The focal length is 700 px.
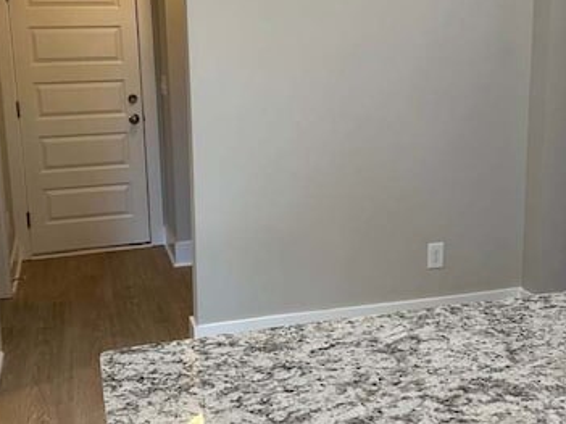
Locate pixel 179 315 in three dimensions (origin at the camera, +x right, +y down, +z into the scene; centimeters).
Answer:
(-55, 55, 375)

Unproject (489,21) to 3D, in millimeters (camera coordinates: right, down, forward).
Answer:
(964, -892, 3261)

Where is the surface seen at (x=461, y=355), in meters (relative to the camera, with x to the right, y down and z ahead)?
(0.31, 0.25, 1.26)

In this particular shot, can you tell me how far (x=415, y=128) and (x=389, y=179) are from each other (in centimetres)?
27

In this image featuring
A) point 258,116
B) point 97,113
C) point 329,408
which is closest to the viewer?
point 329,408

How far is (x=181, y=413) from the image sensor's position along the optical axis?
109cm

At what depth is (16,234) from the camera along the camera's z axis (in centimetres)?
467

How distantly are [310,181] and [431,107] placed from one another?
674mm

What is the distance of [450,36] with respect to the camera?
3229 millimetres

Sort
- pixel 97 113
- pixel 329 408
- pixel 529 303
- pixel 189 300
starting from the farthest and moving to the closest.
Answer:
1. pixel 97 113
2. pixel 189 300
3. pixel 529 303
4. pixel 329 408

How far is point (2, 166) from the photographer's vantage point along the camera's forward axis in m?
4.37

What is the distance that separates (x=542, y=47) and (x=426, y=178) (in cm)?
81

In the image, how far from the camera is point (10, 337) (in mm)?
3485

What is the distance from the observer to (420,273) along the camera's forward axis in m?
3.48

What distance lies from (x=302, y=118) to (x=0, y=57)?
237cm

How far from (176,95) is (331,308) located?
1.71 m

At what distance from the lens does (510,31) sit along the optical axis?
3298 millimetres

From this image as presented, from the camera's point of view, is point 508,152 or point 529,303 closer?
point 529,303

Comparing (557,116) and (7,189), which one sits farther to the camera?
(7,189)

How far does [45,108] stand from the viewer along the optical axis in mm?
4578

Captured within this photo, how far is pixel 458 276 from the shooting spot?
355cm

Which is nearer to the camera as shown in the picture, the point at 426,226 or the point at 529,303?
the point at 529,303

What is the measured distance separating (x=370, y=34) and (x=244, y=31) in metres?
0.58
